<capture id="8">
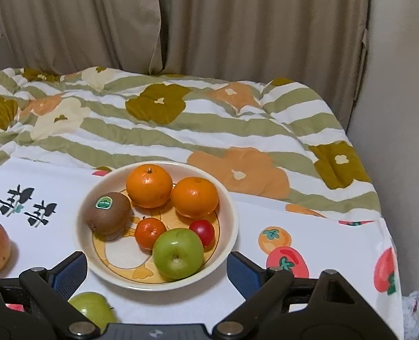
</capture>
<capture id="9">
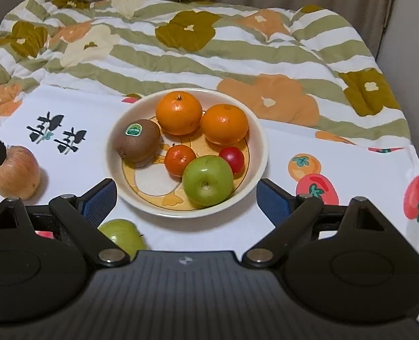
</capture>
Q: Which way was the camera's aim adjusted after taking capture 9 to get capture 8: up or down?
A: Up
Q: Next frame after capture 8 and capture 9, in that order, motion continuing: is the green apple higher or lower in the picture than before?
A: Higher
